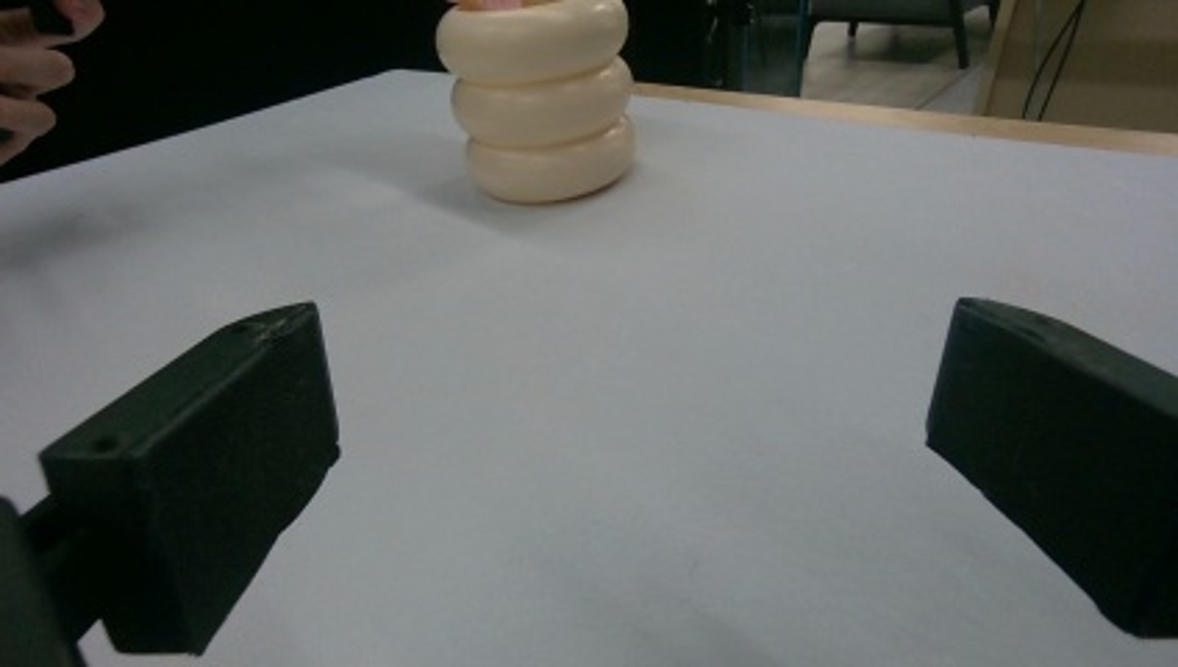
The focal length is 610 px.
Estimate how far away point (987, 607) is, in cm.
13.4
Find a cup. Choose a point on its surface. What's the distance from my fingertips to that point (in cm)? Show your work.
Where the fingertips would meet: at (635, 368), depth ≈ 11.2 cm
Cup: at (537, 98), depth ≈ 30.7 cm
Ahead = object depth − fingertip depth = 30.7 − 11.2 = 19.5 cm
Right of the fingertips ≈ -3.4 cm
Down from the fingertips ≈ -12.6 cm
Straight-line distance = √(ahead² + right² + down²) = √(19.5² + (-3.4)² + (-12.6)²) = 23.5 cm
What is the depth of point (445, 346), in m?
0.241
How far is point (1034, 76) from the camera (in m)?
1.223
